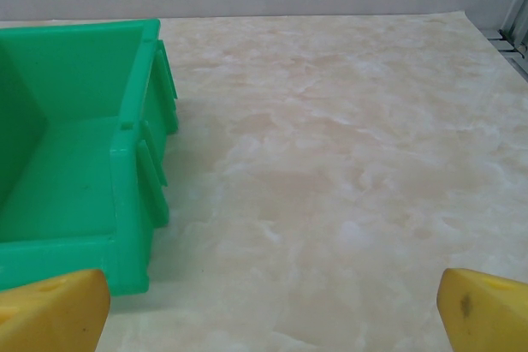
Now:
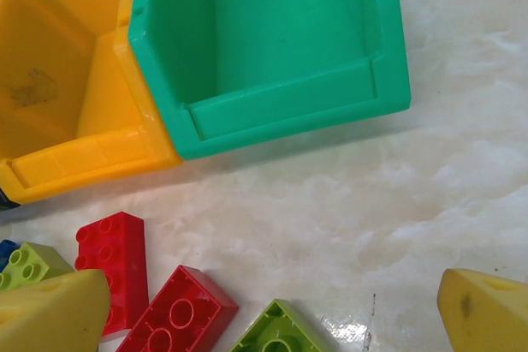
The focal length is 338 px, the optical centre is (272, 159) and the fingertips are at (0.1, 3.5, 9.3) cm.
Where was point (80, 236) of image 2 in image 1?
out of view
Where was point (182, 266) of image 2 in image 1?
out of view
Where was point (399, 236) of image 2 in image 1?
out of view
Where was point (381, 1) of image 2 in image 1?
[118, 188]
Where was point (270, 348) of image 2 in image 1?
out of view
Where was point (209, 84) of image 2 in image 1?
out of view
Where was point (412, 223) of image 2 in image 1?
out of view
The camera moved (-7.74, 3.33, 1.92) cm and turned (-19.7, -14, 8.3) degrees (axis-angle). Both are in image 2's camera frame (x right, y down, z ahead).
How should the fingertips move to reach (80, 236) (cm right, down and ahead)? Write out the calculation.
Match in image 1: out of view, so can't triangulate
Depth by eye ≈ 19.6 cm
Right of the camera = (x - centre x) × depth / focal length = (80 - 272) × 19.6 / 338 = -11.1 cm
Down from the camera = (y - centre y) × depth / focal length = (236 - 159) × 19.6 / 338 = 4.5 cm
Offset = (right, down, depth) - fingertips = (-11.1, 4.5, 19.6) - (0.1, 3.5, 9.3) = (-11.2, 1.0, 10.3) cm
Would the fingertips close on that exact spot? no
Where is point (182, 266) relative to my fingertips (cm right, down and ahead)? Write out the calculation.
Match in image 1: out of view, so can't triangulate
Depth by eye ≈ 16.5 cm
Right of the camera = (x - centre x) × depth / focal length = (182 - 272) × 16.5 / 338 = -4.4 cm
Down from the camera = (y - centre y) × depth / focal length = (266 - 159) × 16.5 / 338 = 5.2 cm
Offset = (right, down, depth) - fingertips = (-4.4, 5.2, 16.5) - (0.1, 3.5, 9.3) = (-4.5, 1.7, 7.2) cm
Would the fingertips close on that exact spot? no
